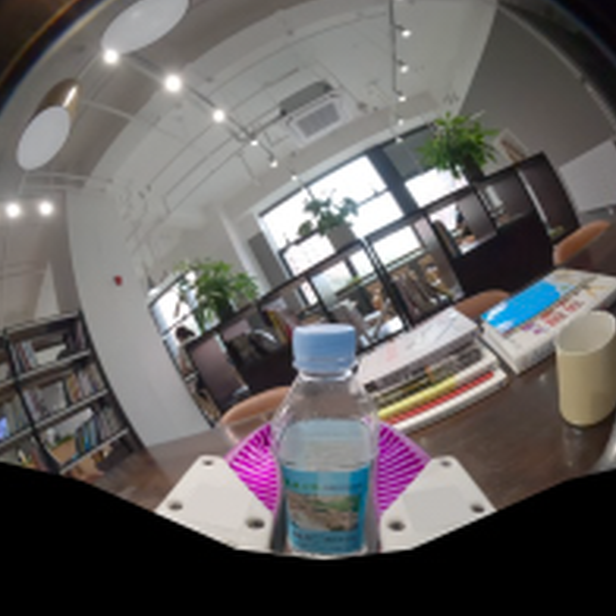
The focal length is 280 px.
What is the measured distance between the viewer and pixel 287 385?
1.72m

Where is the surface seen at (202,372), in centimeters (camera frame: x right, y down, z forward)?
(-84.2, 50.6, 203.5)

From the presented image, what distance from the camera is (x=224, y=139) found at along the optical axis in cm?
375.7

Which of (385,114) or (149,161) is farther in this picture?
(385,114)

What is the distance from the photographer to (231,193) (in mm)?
5746

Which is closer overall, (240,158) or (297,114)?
(297,114)

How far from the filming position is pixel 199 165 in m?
4.06

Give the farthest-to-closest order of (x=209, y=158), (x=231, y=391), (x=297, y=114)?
(x=209, y=158) → (x=297, y=114) → (x=231, y=391)

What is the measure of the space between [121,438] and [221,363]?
4.980ft

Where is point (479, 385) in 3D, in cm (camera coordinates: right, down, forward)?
(24.7, 11.2, 33.2)

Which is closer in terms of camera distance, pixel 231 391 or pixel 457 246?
pixel 457 246

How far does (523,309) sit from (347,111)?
3.76 meters

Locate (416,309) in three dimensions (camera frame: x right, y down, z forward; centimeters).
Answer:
(62.9, 0.8, 151.7)

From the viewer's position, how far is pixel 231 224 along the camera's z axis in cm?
608.1

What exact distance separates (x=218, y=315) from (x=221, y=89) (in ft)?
10.22

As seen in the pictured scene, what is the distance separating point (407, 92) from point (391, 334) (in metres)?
5.48

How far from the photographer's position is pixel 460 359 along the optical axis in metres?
0.38

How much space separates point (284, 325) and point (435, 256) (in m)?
1.05

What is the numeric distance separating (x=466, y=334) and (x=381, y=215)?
19.064 ft

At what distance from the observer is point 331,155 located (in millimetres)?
5221

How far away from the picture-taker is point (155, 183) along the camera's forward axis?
3813 mm

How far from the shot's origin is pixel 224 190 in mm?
5478

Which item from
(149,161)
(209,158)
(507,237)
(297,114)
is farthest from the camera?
(209,158)
